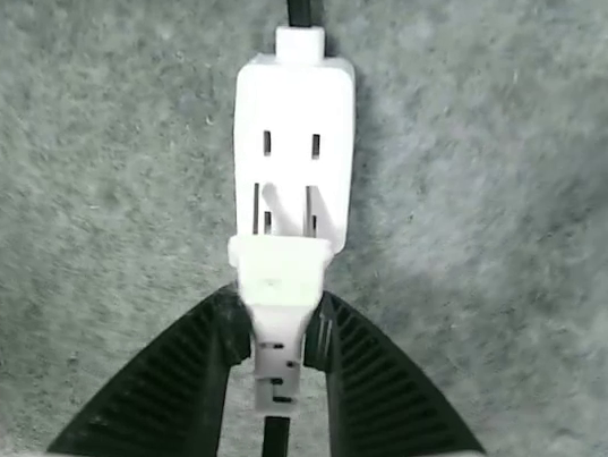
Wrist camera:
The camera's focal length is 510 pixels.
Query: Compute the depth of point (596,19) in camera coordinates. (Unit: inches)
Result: Somewhere near 4.7 in.
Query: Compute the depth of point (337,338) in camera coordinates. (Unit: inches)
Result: Somewhere near 4.4 in.
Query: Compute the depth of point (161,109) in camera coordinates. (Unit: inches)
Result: Somewhere near 5.7 in.
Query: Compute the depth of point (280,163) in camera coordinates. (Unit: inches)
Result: Somewhere near 5.0 in.
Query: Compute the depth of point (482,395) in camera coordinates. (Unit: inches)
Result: Somewhere near 7.1 in.
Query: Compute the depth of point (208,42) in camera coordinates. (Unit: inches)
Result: Somewhere near 5.3 in.
